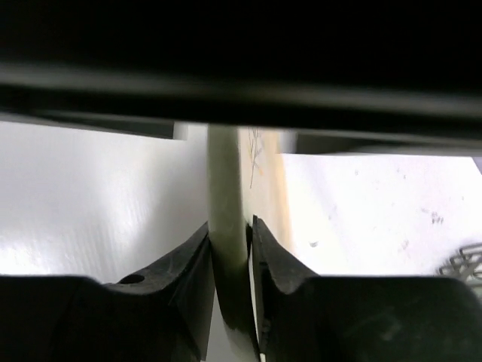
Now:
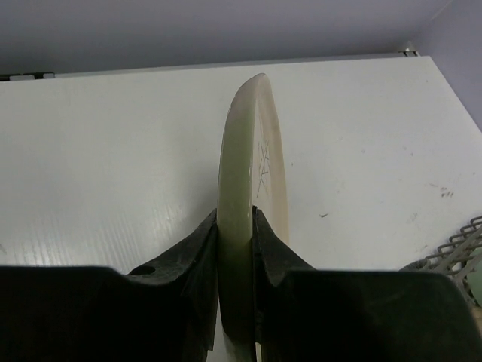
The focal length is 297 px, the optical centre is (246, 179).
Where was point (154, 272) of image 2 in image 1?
on the gripper
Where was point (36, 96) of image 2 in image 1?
out of view
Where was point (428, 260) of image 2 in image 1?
hidden
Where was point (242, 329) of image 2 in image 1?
moved
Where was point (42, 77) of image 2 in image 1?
out of view
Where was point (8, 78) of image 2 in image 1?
out of view
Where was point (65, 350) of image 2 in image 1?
on the gripper
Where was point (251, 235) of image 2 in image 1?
on the gripper
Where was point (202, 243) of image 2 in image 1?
on the gripper
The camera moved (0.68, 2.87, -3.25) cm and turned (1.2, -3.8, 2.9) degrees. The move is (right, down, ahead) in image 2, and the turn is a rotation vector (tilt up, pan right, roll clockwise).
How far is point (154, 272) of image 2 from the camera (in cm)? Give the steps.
Match in image 1: it moves with the camera, so can't triangulate
Depth by eye ≈ 7.1 cm
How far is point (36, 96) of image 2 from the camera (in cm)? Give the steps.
Match in image 1: out of view, so can't triangulate
Depth by eye ≈ 28.2 cm
